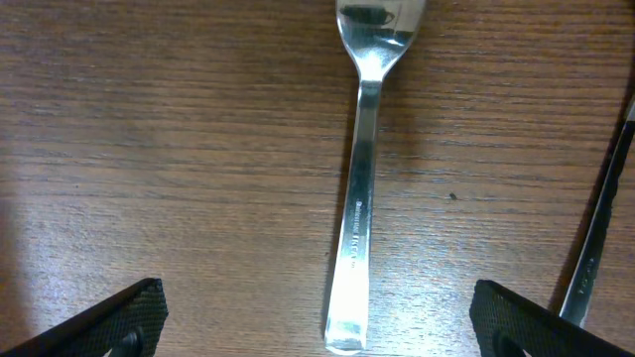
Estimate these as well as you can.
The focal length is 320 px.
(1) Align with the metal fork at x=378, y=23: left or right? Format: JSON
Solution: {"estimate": "right"}
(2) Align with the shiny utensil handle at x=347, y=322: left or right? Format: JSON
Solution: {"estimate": "right"}
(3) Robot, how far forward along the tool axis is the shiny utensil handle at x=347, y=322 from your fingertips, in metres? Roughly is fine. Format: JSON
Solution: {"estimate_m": 0.03}
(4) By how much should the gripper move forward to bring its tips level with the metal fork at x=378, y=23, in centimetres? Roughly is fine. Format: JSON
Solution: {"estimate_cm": 3}
